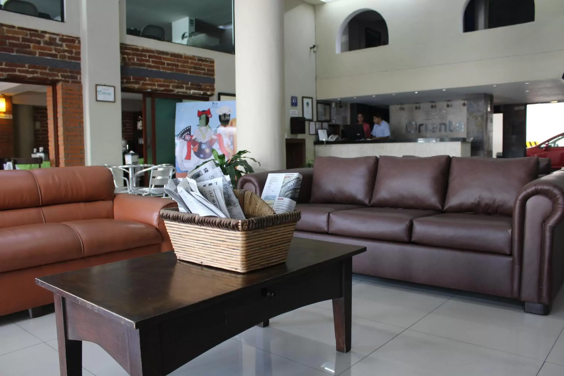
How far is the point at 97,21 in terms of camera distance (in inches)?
280

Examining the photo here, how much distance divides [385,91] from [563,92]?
4.68 meters

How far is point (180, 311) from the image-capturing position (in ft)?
4.52

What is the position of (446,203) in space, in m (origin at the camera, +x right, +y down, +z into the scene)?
(1.32, 0.13, 3.70)

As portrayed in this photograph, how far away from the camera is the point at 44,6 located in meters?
6.79

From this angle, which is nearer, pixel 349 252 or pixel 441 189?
pixel 349 252

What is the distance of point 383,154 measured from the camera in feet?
32.5

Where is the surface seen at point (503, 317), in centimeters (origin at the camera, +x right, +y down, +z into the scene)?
(134, 78, 280)

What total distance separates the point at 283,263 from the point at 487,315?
1.62m

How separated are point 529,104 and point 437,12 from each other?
7.50m

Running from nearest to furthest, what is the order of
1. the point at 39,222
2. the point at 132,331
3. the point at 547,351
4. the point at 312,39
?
the point at 132,331, the point at 547,351, the point at 39,222, the point at 312,39

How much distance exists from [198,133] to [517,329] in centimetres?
654

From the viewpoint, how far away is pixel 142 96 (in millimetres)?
8211

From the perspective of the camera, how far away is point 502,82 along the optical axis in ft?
30.5

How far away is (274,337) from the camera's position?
2506 millimetres

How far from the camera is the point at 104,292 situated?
61.2 inches

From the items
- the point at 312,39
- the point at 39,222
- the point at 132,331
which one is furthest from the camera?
the point at 312,39

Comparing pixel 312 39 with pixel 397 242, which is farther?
pixel 312 39

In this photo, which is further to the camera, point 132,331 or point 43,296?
point 43,296

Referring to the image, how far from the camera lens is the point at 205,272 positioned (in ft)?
5.89

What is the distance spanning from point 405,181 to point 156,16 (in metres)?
6.21

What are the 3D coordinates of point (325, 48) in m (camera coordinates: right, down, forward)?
(1.09, -3.46, 11.51)

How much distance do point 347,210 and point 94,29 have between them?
5449mm
